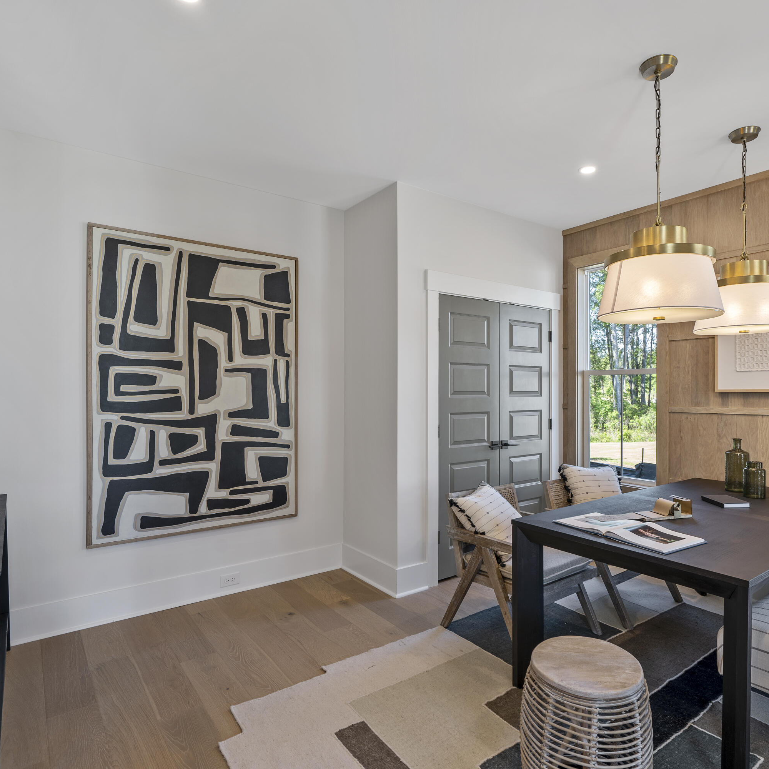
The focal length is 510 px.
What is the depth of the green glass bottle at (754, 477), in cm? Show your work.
Edges: (754, 460), (754, 498)
Actual span ≈ 21.5 cm
Span in the image = 498 − 460 = 38 px
Depth = focal length × actual span / span in the image = 510 × 21.5 / 38 = 288.6 cm
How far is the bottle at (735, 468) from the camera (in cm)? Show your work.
Edges: (738, 438), (734, 492)
Actual span ≈ 32.8 cm
Span in the image = √((738 − 734)² + (492 − 438)²) = 54 px
Depth = focal length × actual span / span in the image = 510 × 32.8 / 54 = 309.8 cm
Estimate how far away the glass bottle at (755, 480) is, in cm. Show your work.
Edges: (754, 460), (754, 498)
Actual span ≈ 21.5 cm
Span in the image = 498 − 460 = 38 px
Depth = focal length × actual span / span in the image = 510 × 21.5 / 38 = 288.6 cm
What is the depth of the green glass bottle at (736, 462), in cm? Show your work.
Edges: (739, 438), (732, 491)
Actual span ≈ 32.8 cm
Span in the image = √((739 − 732)² + (491 − 438)²) = 53 px
Depth = focal length × actual span / span in the image = 510 × 32.8 / 53 = 315.6 cm
